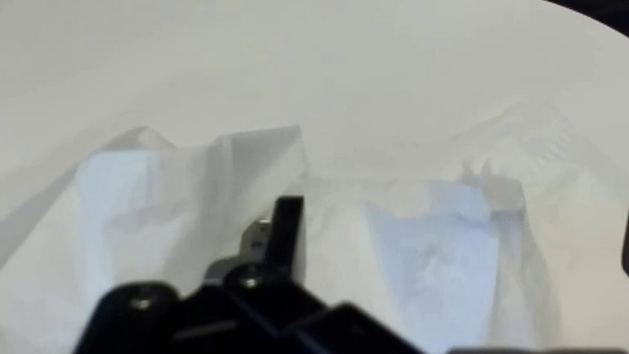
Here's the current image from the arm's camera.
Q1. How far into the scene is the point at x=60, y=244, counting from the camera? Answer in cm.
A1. 21.4 centimetres.

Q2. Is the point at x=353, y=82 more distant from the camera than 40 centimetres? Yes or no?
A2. No.

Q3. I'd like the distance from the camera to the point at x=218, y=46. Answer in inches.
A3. 10.5 inches.

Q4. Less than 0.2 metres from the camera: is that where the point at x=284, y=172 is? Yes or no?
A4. No.

